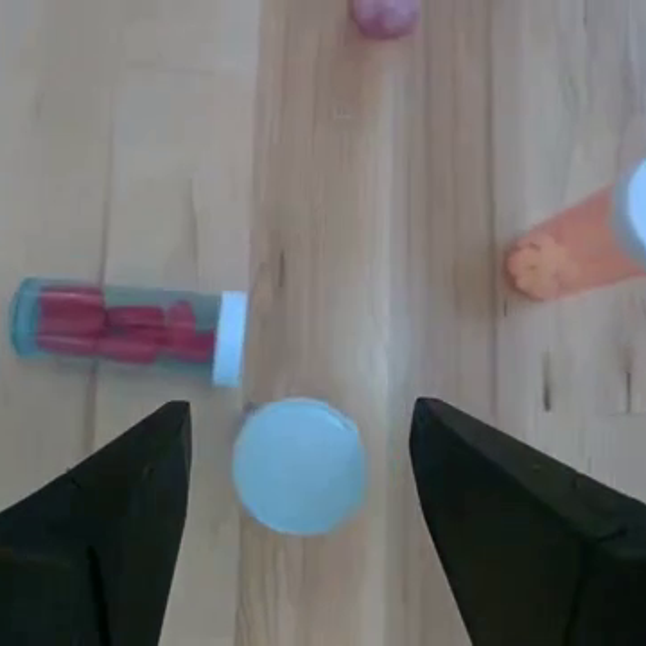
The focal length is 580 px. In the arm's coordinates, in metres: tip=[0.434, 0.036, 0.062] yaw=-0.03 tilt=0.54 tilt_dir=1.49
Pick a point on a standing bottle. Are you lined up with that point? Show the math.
Standing bottle: pixel (296, 465)
Where the gripper would land: (302, 425)
Error right in the picture: about -0.002 m
Error up in the picture: about -0.007 m
Picture right, in the arm's axes = (cos(yaw), sin(yaw)) = (cos(-0.03), sin(-0.03)) = (1.000, -0.030)
Picture up, in the arm's axes = (-sin(yaw), cos(yaw)) = (0.030, 1.000)
Move = error right * picture right + error up * picture up = -0.002 * (1.000, -0.030) + (-0.007) * (0.030, 1.000) = (-0.002, -0.007) m
New position = tip + move = (0.434, 0.036) + (-0.002, -0.007) = (0.432, 0.029) m
Length of the move = sqrt((-0.002)^2 + (-0.007)^2) = 0.007 m
Lined up (within 0.02 m)? 0.007 < 0.02, so yes
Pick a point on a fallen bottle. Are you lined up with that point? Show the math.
Fallen bottle: pixel (130, 327)
Where the gripper would land: (302, 425)
Error right in the picture: about -0.043 m
Error up in the picture: about 0.028 m
Picture right, in the arm's axes = (cos(yaw), sin(yaw)) = (cos(-0.03), sin(-0.03)) = (1.000, -0.030)
Picture up, in the arm's axes = (-sin(yaw), cos(yaw)) = (0.030, 1.000)
Move = error right * picture right + error up * picture up = -0.043 * (1.000, -0.030) + 0.028 * (0.030, 1.000) = (-0.042, 0.029) m
New position = tip + move = (0.434, 0.036) + (-0.042, 0.029) = (0.392, 0.065) m
Length of the move = sqrt((-0.042)^2 + 0.029^2) = 0.051 m
Lined up (within 0.02 m)? 0.051 >= 0.02, so no
